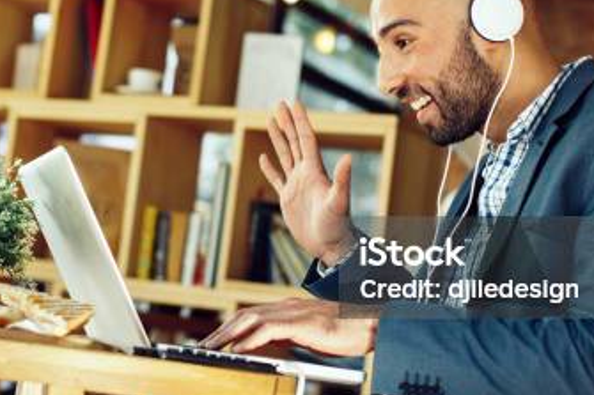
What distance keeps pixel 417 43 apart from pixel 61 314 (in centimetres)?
54

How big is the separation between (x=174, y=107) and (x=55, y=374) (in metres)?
2.60

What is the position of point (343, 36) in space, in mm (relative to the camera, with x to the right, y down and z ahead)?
(283, -989, 8089)

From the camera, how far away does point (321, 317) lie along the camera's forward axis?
136cm

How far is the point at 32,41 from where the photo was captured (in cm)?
440

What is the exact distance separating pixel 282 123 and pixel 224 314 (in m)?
2.31

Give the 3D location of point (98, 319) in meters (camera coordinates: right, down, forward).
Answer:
(-0.24, 0.15, 1.57)

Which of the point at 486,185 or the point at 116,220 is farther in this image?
the point at 116,220

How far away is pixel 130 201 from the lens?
12.6ft

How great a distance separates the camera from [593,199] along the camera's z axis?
4.53 ft

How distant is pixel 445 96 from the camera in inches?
63.2

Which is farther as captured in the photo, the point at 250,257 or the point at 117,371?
the point at 250,257

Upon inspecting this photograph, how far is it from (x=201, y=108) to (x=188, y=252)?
1.39 ft

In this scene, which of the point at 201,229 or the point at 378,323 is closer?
the point at 378,323

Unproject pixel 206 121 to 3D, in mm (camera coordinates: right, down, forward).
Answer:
(-267, -225, 3897)

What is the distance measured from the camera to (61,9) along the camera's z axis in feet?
13.1

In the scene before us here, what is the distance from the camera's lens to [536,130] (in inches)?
61.3

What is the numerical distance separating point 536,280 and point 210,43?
249cm

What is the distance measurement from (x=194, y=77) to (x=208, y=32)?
0.13m

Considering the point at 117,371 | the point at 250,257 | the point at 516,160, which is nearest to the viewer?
the point at 117,371

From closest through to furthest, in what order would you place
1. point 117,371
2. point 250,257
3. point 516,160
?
point 117,371 → point 516,160 → point 250,257

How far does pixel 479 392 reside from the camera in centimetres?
130

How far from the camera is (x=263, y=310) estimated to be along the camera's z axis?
4.53 feet
